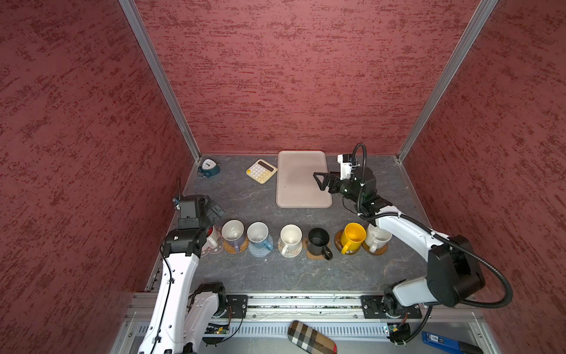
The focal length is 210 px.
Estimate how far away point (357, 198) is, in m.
0.653
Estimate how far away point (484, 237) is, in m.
0.738
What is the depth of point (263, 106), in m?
1.021
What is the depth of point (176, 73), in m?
0.911
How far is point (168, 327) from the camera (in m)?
0.399
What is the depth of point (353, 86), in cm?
93.9
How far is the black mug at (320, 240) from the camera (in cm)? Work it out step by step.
Edges: (320, 227), (320, 254)
Physical size ≈ 10.6 cm
Size in the image = 254 - 227 = 27 px
Depth = focal length * physical size / size in the image = 210 * 10.6 / 27 = 82.4 cm
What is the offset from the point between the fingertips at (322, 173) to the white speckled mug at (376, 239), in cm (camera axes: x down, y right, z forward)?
25.3, 20.1, -2.6
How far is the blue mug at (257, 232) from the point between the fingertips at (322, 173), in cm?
36.3
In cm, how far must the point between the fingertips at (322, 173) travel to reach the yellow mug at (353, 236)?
30.5
